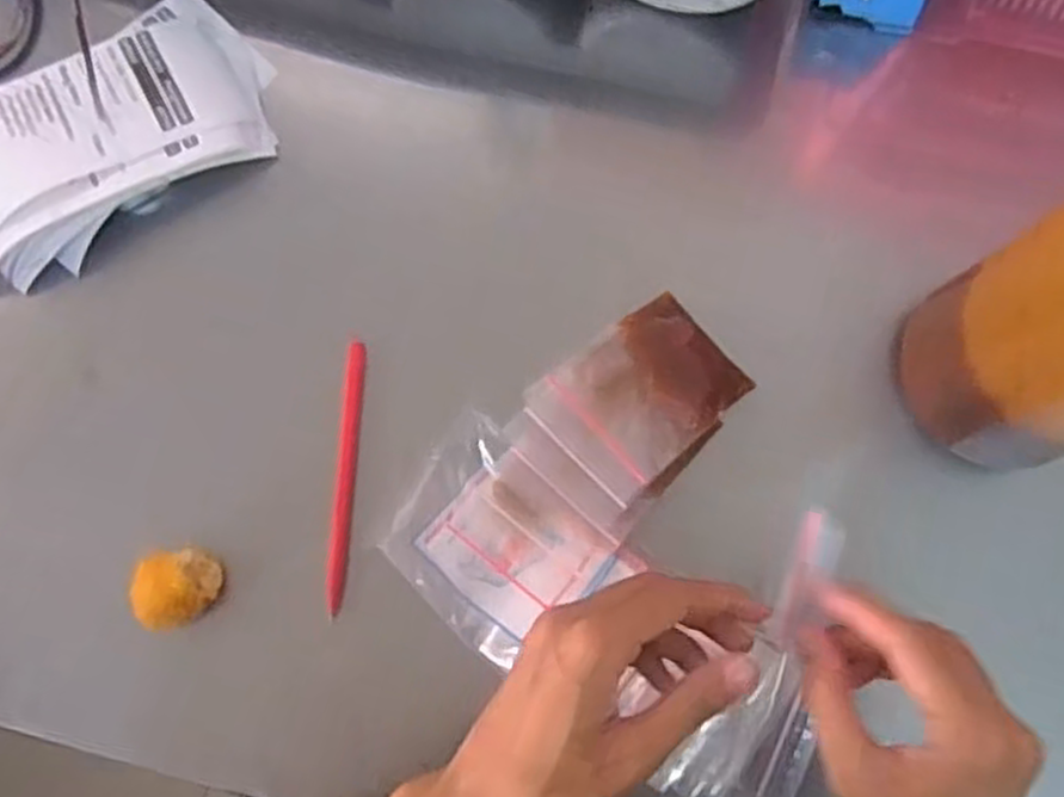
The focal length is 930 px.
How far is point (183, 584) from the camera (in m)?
0.437
